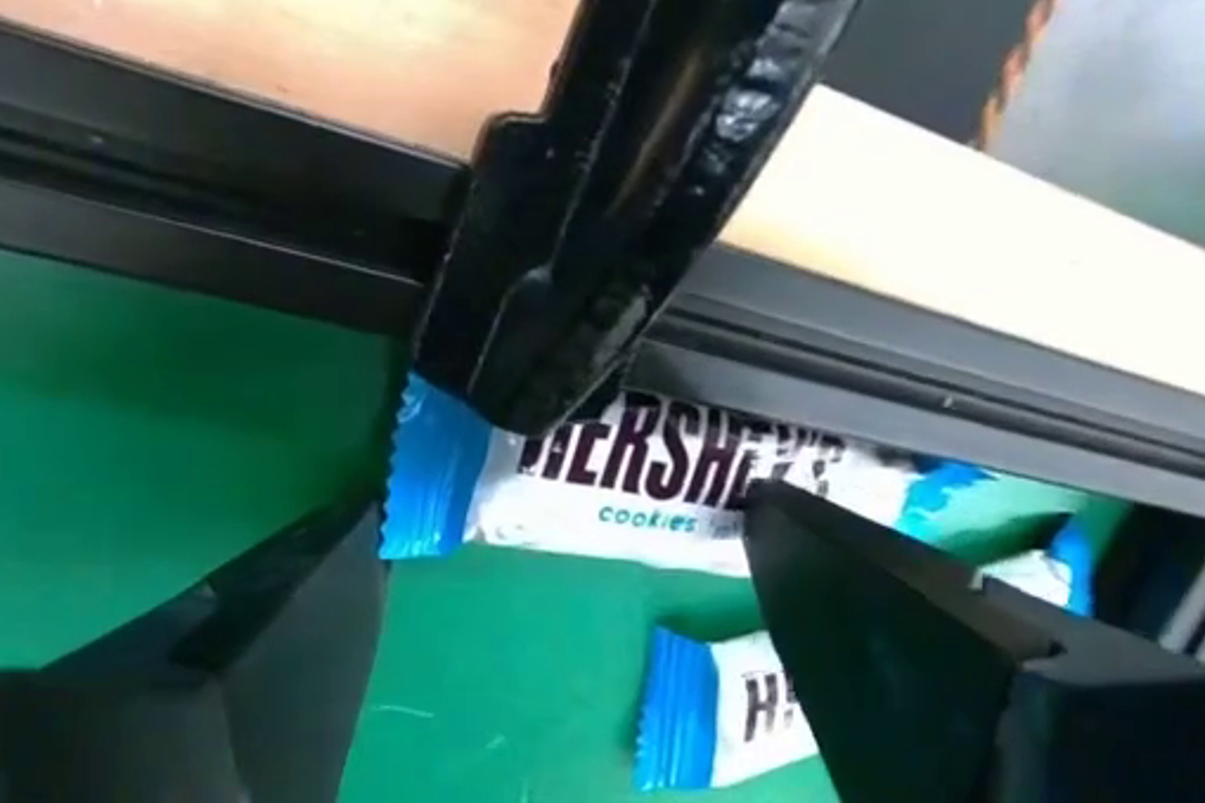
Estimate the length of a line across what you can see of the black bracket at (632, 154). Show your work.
Physical size ≈ 1.9 cm
Edges: (548, 98), (727, 217)
Apparent size = √((727 - 548)² + (217 - 98)²) = 215 px
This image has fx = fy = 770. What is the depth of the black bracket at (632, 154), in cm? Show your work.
Depth = focal length × physical size / apparent size = 770 × 1.9 / 215 = 6.8 cm
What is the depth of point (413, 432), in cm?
9.9
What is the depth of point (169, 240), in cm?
8.2
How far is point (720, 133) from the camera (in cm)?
6.5
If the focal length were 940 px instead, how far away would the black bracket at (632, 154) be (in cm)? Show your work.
Depth = focal length × physical size / apparent size = 940 × 1.9 / 215 = 8.3 cm
